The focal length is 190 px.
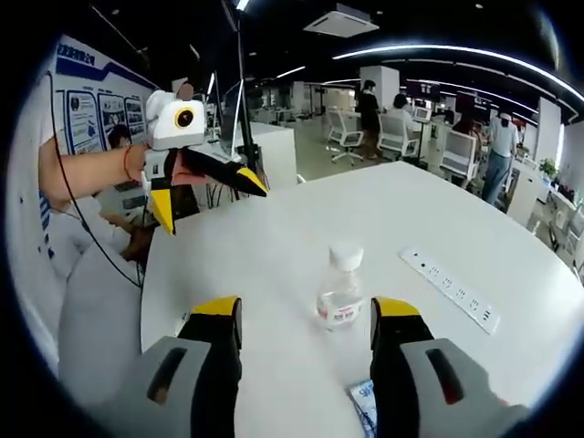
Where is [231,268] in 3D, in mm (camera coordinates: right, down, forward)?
(-152, 121, 378)

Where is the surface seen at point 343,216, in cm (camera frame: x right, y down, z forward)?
(11.3, 1.3, 52.6)

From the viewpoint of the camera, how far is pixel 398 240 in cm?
42.6

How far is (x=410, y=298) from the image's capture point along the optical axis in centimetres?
28.8

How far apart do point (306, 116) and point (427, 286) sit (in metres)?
5.370

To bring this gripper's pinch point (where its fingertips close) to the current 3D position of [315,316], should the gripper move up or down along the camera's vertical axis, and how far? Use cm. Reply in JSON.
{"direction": "down", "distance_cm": 11.7}

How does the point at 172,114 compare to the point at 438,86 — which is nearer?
the point at 172,114

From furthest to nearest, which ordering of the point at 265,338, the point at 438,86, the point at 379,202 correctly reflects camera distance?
the point at 438,86
the point at 379,202
the point at 265,338

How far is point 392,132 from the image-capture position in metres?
2.477

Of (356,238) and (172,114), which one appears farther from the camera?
(356,238)

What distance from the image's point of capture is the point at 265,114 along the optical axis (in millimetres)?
4697

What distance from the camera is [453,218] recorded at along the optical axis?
48.0 centimetres

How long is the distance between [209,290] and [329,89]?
18.494 feet

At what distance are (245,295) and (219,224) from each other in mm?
261

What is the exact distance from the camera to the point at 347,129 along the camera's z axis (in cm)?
298.7

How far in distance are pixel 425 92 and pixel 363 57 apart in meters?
2.914

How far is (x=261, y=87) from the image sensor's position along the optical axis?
14.185ft

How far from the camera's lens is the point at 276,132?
1.905 m

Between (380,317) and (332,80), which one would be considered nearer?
(380,317)

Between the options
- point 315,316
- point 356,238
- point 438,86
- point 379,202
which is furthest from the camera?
point 438,86

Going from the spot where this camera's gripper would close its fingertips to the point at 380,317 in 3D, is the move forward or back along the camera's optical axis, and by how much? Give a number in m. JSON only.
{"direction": "back", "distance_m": 0.049}

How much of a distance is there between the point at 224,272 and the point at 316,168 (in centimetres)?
281.6

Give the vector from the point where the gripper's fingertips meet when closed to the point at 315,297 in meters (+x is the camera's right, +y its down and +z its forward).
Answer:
(0.011, 0.096, 0.187)

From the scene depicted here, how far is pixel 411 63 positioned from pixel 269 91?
4.216 metres

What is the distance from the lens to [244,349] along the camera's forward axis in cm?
23.1

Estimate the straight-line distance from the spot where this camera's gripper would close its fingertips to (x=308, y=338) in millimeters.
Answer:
186

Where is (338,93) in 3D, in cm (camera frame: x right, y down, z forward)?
(99.0, -332.1, 460.2)
